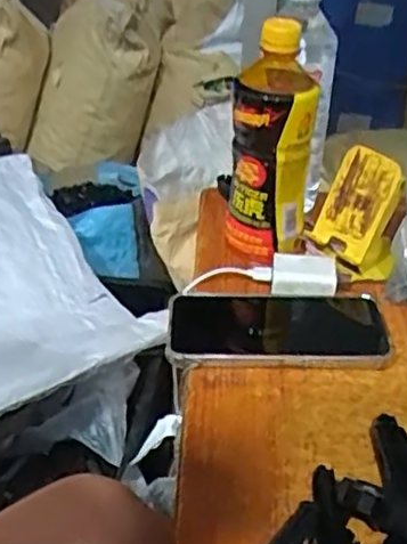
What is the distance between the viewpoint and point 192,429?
0.470 metres

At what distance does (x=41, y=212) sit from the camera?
41.90 inches

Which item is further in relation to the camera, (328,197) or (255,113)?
(328,197)

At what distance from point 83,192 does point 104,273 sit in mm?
139

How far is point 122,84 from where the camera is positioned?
1470 mm

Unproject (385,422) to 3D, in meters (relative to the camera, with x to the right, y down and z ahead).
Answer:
(0.121, 0.100, 0.465)

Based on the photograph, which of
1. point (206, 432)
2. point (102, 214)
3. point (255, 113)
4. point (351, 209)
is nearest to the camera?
point (206, 432)

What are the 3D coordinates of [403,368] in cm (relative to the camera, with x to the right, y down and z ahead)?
(14.9, 7.2, 52.8)

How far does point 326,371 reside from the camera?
1.714 ft

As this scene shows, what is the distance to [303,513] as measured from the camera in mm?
395

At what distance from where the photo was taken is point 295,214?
64.1 cm

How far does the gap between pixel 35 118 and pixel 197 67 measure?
348mm

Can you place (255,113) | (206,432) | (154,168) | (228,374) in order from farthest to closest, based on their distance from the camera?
(154,168) → (255,113) → (228,374) → (206,432)

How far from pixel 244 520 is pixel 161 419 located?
315 millimetres

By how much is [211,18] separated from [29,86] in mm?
453

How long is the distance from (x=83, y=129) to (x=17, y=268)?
566 millimetres

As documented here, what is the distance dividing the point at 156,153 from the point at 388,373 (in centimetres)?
49.9

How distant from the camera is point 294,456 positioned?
1.480 feet

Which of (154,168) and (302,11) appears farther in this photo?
(154,168)

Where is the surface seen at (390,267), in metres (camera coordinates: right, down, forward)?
(0.160, -0.003, 0.611)

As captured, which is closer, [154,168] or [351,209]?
[351,209]

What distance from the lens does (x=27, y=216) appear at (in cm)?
105.5

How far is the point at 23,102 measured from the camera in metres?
1.473
